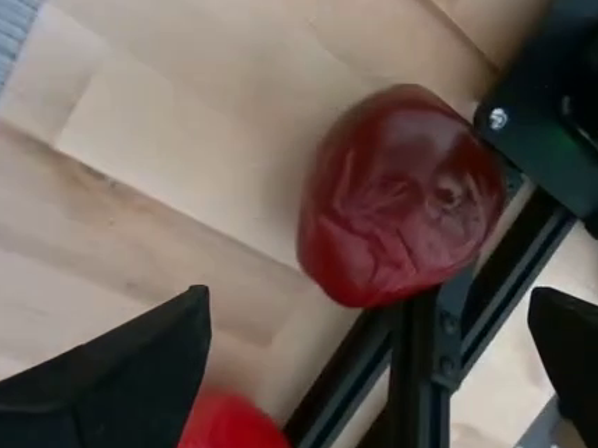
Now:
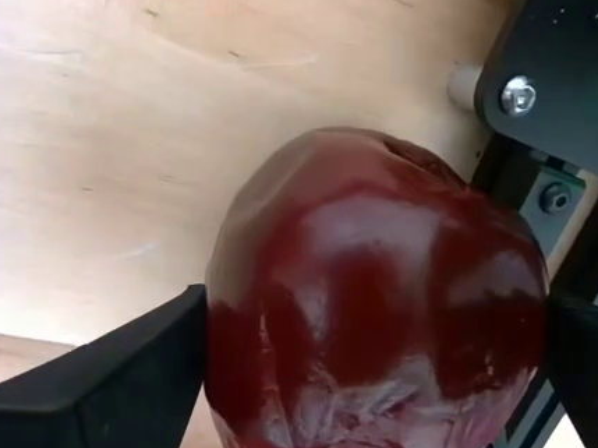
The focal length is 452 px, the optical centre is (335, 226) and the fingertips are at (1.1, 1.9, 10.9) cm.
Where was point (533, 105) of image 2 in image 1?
[504, 124]
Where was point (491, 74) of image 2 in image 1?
[484, 105]
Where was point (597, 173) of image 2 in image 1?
[531, 178]
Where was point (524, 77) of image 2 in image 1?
[502, 108]
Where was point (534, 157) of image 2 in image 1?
[502, 159]
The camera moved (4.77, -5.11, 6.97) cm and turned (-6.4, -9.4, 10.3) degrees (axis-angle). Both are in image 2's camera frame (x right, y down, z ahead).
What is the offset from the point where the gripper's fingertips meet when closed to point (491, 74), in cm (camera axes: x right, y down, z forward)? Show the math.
Same point in image 1: (484, 105)
Lens distortion: small
With the camera's turn undone = (484, 105) rotated by (6.4, 9.4, -10.3) degrees = (547, 3)
Parallax in y = 3 - 74 = -71 px
Pixels from centre = 3 - 226 = -223 px
Depth = (focal length * move down - pixels from centre * move ahead) / parallax = (452 * (-5.11) - (-223) * 6.97) / (-71) = (-2309.72 - (-1554.31)) / (-71) = -755.41 / (-71) = 10.6 cm
Right of the camera = (x - centre x) * depth / focal length = (491 - 335) * 10.6 / 452 = 3.7 cm
Down from the camera = (y - centre y) * depth / focal length = (74 - 226) * 10.6 / 452 = -3.6 cm
From the fingertips = (right, down, depth) - fingertips = (3.7, -3.6, 10.6) - (1.1, 1.9, 10.9) = (2.6, -5.5, -0.3) cm
Between the fingers? no
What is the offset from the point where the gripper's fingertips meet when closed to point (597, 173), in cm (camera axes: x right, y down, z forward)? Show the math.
Same point in image 1: (531, 178)
Lens distortion: small
With the camera's turn undone = (531, 178) rotated by (6.4, 9.4, -10.3) degrees = (614, 74)
Parallax in y = 74 - 173 = -99 px
Pixels from centre = 74 - 226 = -152 px
Depth = (focal length * move down - pixels from centre * move ahead) / parallax = (452 * (-5.11) - (-152) * 6.97) / (-99) = (-2309.72 - (-1059.44)) / (-99) = -1250.28 / (-99) = 12.6 cm
Right of the camera = (x - centre x) * depth / focal length = (597 - 335) * 12.6 / 452 = 7.3 cm
Down from the camera = (y - centre y) * depth / focal length = (173 - 226) * 12.6 / 452 = -1.5 cm
From the fingertips = (right, down, depth) - fingertips = (7.3, -1.5, 12.6) - (1.1, 1.9, 10.9) = (6.2, -3.4, 1.7) cm
Between the fingers? no
